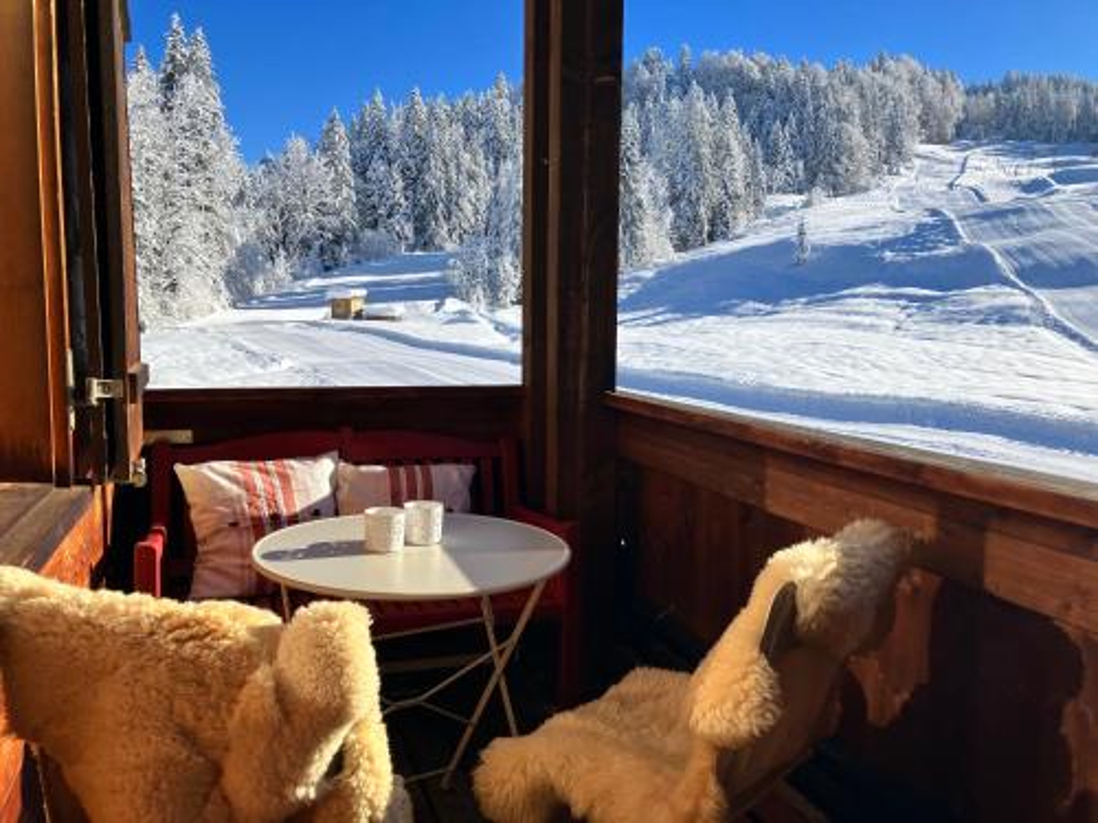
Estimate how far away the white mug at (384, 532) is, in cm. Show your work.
Edge pixels: (384, 506), (384, 553)
Real size ≈ 11.3 cm
Size in pixels = 553 - 506 = 47 px
Focal length ≈ 930 px
Distance = focal length × real size / size in pixels = 930 × 11.3 / 47 = 223.6 cm
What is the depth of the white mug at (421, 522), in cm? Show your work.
Edge pixels: (424, 499), (424, 545)
Real size ≈ 11.4 cm
Size in pixels = 545 - 499 = 46 px
Distance = focal length × real size / size in pixels = 930 × 11.4 / 46 = 230.5 cm
